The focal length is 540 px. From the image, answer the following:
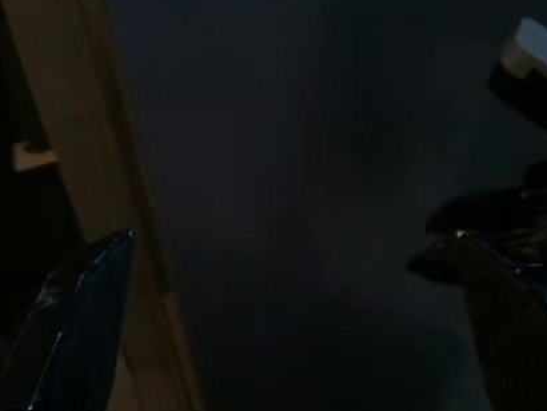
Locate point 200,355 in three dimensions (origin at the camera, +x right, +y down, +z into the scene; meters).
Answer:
(-0.059, 0.122, 0.442)

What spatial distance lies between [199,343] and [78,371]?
36.7 cm

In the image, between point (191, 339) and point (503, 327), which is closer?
point (503, 327)

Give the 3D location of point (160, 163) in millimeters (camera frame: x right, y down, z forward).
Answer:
(-71, -27, 339)

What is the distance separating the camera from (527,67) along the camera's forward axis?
9.25 inches

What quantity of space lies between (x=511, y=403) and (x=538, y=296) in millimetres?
20

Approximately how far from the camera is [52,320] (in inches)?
3.00

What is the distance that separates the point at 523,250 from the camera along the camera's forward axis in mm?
290

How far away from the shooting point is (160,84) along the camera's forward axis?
0.316 meters

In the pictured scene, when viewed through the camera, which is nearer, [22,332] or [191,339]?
[22,332]

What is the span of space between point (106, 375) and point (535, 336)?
0.068 m

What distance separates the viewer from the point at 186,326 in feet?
1.378

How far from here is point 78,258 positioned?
9.3 cm

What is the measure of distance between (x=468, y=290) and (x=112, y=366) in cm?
6.8

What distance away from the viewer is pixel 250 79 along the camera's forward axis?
0.336 metres

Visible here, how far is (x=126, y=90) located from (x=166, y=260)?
12.7 cm

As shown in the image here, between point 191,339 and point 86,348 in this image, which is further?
point 191,339

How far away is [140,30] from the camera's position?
11.73 inches

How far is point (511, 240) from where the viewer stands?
0.982 ft

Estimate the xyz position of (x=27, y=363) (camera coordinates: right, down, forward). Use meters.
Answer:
(-0.032, 0.021, 0.070)
